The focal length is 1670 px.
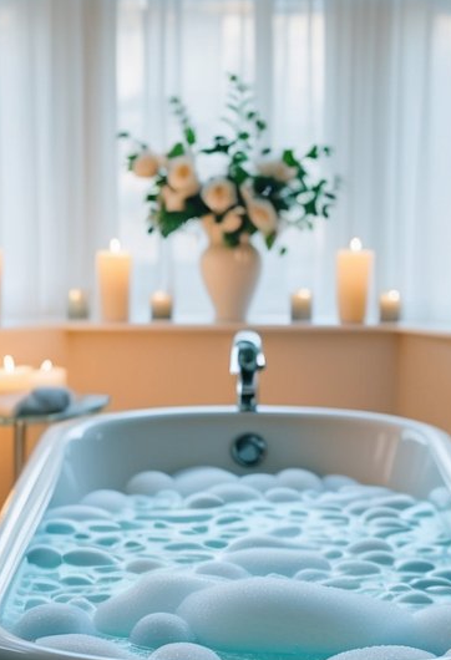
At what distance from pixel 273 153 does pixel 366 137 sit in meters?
0.26

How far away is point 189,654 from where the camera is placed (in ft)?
7.35

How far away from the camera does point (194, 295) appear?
14.9ft

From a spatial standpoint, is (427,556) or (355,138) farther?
(355,138)

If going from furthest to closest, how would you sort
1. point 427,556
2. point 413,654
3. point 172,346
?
point 172,346, point 427,556, point 413,654

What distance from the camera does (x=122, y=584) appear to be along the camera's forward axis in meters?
2.78

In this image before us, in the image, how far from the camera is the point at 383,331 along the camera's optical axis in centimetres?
443

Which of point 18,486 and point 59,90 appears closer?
point 18,486

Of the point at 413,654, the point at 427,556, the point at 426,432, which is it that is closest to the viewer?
the point at 413,654

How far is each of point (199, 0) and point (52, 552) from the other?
2.01 metres

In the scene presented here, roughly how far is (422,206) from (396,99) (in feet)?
0.96

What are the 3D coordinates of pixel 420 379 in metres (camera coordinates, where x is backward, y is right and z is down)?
(-4.40, 0.51, 0.13)

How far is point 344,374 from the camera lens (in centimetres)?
445

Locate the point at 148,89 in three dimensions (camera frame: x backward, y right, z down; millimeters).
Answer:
(-4484, -204, -640)

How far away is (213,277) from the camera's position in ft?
14.4

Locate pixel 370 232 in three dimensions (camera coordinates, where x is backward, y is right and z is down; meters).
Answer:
(-4.54, 0.39, -0.26)

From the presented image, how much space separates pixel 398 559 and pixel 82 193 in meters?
1.85

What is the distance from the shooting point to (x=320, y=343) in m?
4.43

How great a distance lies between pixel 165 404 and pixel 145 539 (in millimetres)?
1319

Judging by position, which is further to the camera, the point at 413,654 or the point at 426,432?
the point at 426,432

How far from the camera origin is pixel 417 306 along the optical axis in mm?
4472

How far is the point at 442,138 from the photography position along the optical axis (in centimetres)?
440

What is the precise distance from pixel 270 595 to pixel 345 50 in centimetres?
239
